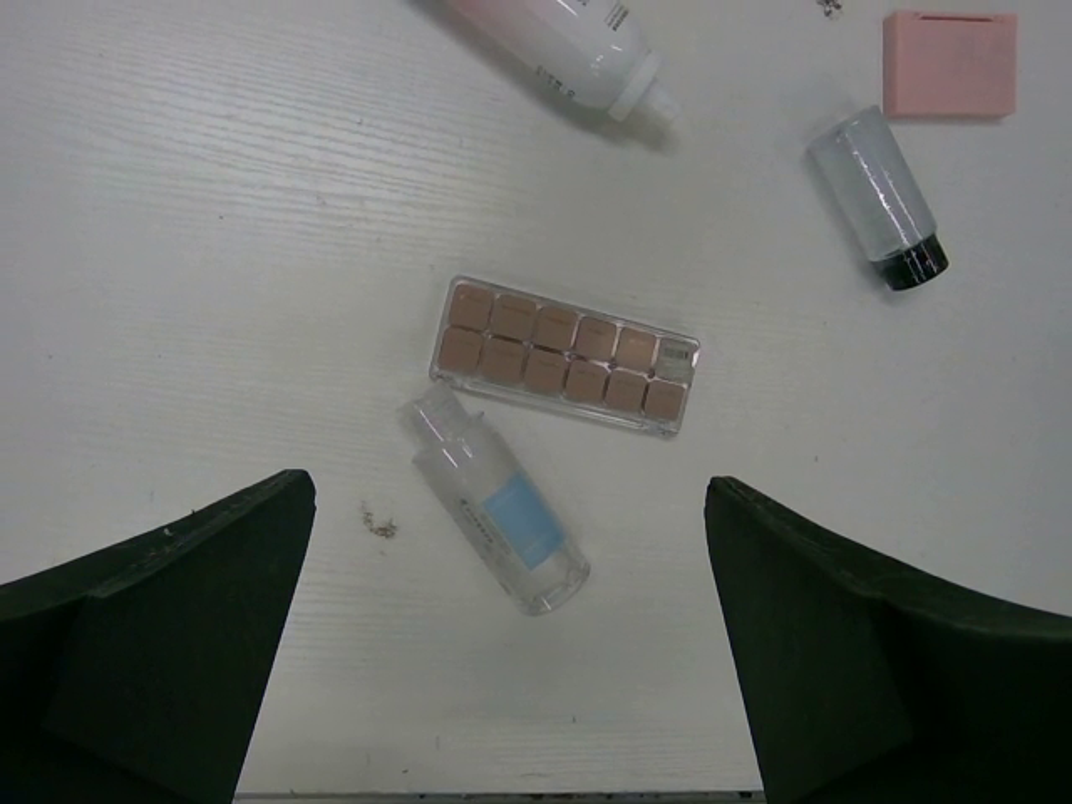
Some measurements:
(1) If the blue label at pixel (515,506) is dragged toward the pink square at pixel (947,62), which side of the blue label at pixel (515,506) trails, right or left?
Solution: Left.
(2) Suppose a tracker confused the two and placed the blue label at pixel (515,506) at the pink square at pixel (947,62)'s location. In the image, is its error toward the right or left?
Solution: Right.
(3) Would it be wrong to call the blue label at pixel (515,506) the smaller one compared with the brown palette at pixel (511,344)?
Solution: No.
(4) If someone assumed the brown palette at pixel (511,344) was exactly as large as the blue label at pixel (515,506), would they underestimate or overestimate the size of the brown palette at pixel (511,344)?
Solution: Underestimate.
